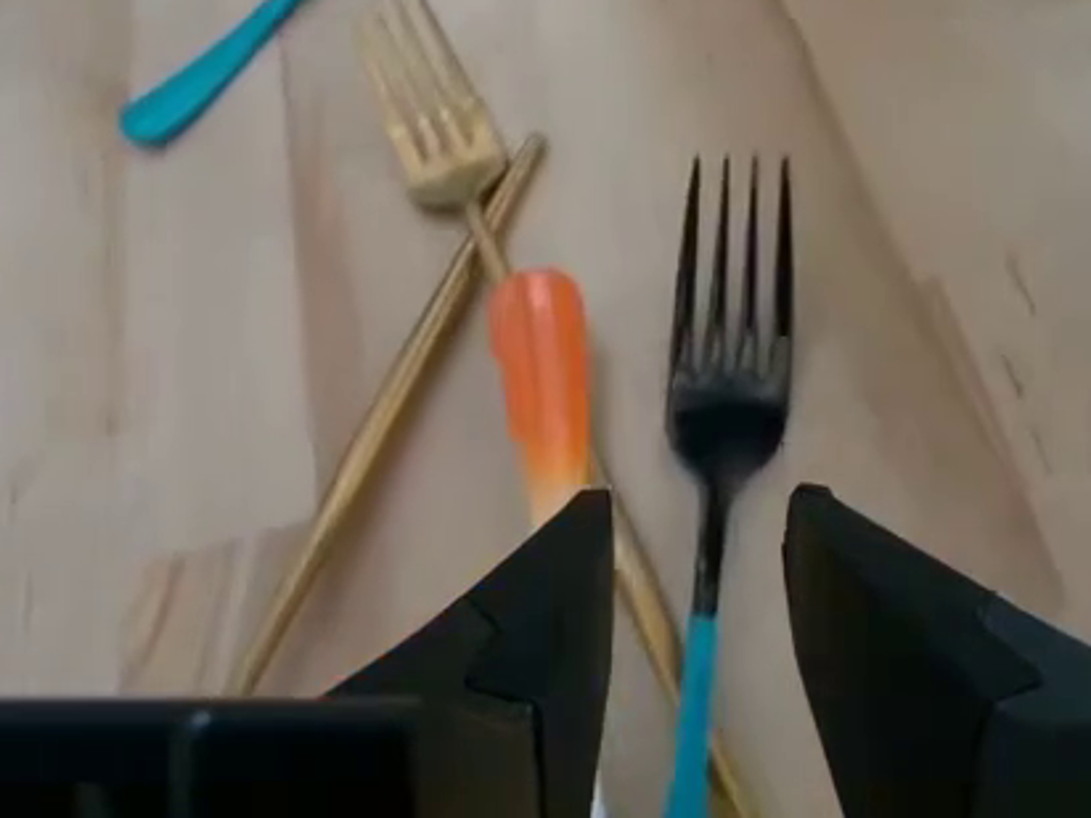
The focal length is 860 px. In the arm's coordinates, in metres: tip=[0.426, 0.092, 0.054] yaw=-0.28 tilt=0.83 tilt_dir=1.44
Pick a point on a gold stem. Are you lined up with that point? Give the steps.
Gold stem: at (448, 303)
Spot straight below the gripper: (732, 613)
Error right in the picture ≈ -0.062 m
Error up in the picture ≈ 0.071 m
Picture right, in the arm's axes = (cos(yaw), sin(yaw)) = (cos(-0.28), sin(-0.28)) = (0.961, -0.276)
Picture up, in the arm's axes = (-sin(yaw), cos(yaw)) = (0.276, 0.961)
Move = error right × picture right + error up × picture up = -0.062 × (0.961, -0.276) + 0.071 × (0.276, 0.961) = (-0.040, 0.085) m
New position = tip + move = (0.426, 0.092) + (-0.040, 0.085) = (0.386, 0.177) m
Distance to move = √((-0.040)² + 0.085²) = 0.094 m
Lined up (within 0.02 m)? 0.094 ≥ 0.02, so no
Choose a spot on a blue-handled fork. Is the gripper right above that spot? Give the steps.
Blue-handled fork: at (729, 366)
Spot straight below the gripper: (732, 613)
Error right in the picture ≈ 0.002 m
Error up in the picture ≈ 0.051 m
Picture right, in the arm's axes = (cos(yaw), sin(yaw)) = (cos(-0.28), sin(-0.28)) = (0.961, -0.276)
Picture up, in the arm's axes = (-sin(yaw), cos(yaw)) = (0.276, 0.961)
Move = error right × picture right + error up × picture up = 0.002 × (0.961, -0.276) + 0.051 × (0.276, 0.961) = (0.016, 0.048) m
New position = tip + move = (0.426, 0.092) + (0.016, 0.048) = (0.442, 0.140) m
Distance to move = √(0.016² + 0.048²) = 0.051 m
Lined up (within 0.02 m)? 0.051 ≥ 0.02, so no
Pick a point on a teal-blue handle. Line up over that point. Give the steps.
Teal-blue handle: at (160, 115)
Spot straight below the gripper: (732, 613)
Error right in the picture ≈ -0.151 m
Error up in the picture ≈ 0.138 m
Picture right, in the arm's axes = (cos(yaw), sin(yaw)) = (cos(-0.28), sin(-0.28)) = (0.961, -0.276)
Picture up, in the arm's axes = (-sin(yaw), cos(yaw)) = (0.276, 0.961)
Move = error right × picture right + error up × picture up = -0.151 × (0.961, -0.276) + 0.138 × (0.276, 0.961) = (-0.107, 0.174) m
New position = tip + move = (0.426, 0.092) + (-0.107, 0.174) = (0.319, 0.266) m
Distance to move = √((-0.107)² + 0.174²) = 0.204 m
Already lined up (within 0.02 m)? 0.204 ≥ 0.02, so no
